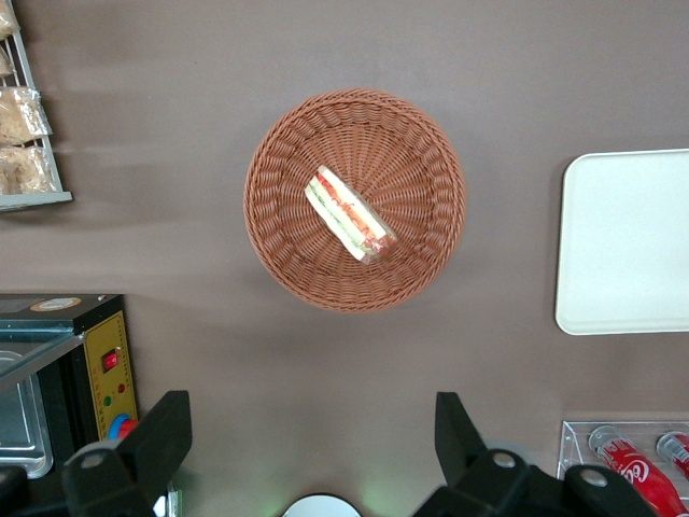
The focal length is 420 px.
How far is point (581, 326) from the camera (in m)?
0.628
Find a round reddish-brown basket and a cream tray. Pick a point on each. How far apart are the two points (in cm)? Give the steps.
Round reddish-brown basket: at (280, 247), depth ≈ 59.6 cm
Cream tray: at (630, 242), depth ≈ 60.0 cm
Gap in the image plane ≈ 50.4 cm
Depth gap = 60.0 - 59.6 = 0.4 cm
Straight-line distance = √(gap in the image plane² + depth gap²) = √(50.4² + 0.4²) = 50.4 cm
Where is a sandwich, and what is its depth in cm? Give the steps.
Location: (347, 214)
Edge pixels: (330, 229), (361, 200)
Apparent span = √((361 - 330)² + (229 - 200)²) = 42 px
Actual span ≈ 5.3 cm
Distance from the camera = focal length · actual span / apparent span = 420 · 5.3 / 42 = 53.0 cm
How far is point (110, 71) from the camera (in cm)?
57.9
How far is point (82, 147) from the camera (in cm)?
60.5
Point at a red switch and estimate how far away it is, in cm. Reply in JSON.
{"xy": [109, 360], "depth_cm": 61.1}
